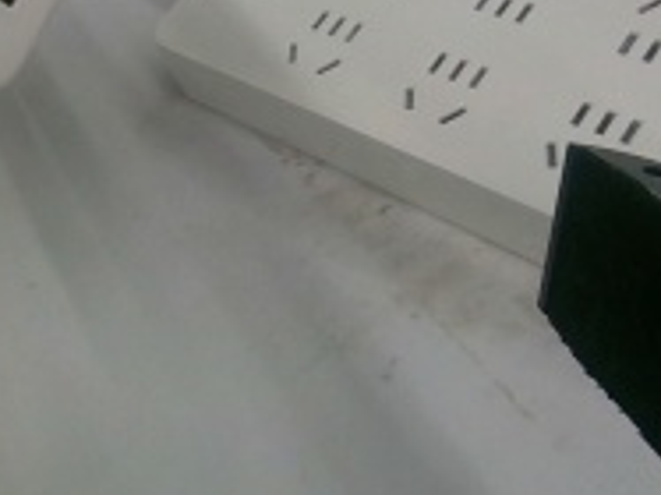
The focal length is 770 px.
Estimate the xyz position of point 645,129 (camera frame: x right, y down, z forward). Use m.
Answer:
(0.077, -0.030, 0.206)

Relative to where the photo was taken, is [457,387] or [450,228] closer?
[457,387]

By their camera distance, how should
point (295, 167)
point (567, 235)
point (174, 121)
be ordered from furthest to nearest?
point (174, 121)
point (295, 167)
point (567, 235)

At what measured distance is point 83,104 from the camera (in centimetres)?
29.1

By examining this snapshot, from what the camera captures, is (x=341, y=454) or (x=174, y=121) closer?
(x=341, y=454)

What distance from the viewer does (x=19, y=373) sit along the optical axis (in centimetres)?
24.1

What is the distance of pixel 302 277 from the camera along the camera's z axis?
0.781 ft

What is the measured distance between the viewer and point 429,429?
0.211 metres

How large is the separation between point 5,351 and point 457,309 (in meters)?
0.146

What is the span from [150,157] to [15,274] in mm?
64

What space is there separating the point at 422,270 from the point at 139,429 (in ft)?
0.314

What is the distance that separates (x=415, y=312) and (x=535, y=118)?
62mm

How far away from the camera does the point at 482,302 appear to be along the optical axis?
224 mm

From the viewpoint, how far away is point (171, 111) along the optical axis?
11.01 inches

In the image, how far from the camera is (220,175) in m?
0.262

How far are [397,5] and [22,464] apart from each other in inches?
7.21

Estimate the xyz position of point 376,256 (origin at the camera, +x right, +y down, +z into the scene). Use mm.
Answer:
(13, 3, 237)

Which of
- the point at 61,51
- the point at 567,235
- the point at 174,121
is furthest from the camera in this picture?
the point at 61,51

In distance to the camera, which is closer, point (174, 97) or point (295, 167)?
point (295, 167)

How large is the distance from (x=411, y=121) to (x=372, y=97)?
0.048ft

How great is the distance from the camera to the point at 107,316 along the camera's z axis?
0.245 metres

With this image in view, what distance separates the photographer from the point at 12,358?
9.60 inches

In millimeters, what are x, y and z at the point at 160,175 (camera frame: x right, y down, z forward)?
(-60, -26, 267)
